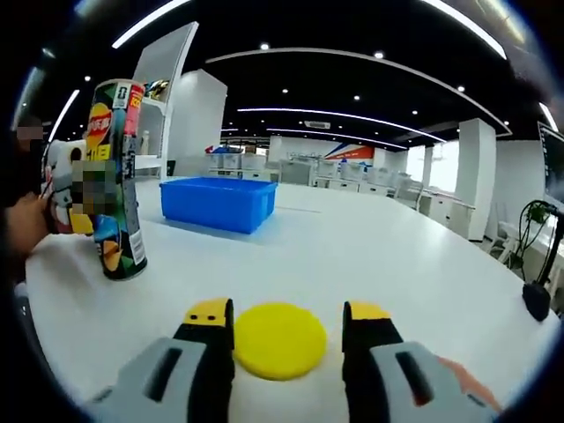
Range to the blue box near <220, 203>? Around 30.6 cm.
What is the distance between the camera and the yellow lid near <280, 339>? I'd estimate 10.8 cm.
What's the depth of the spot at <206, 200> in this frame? Around 30.9 cm.
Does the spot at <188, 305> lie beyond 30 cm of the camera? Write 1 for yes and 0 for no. 0
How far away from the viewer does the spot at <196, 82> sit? The depth is 217.3 cm.
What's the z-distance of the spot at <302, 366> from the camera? The camera is 8.8 cm from the spot at <302, 366>.
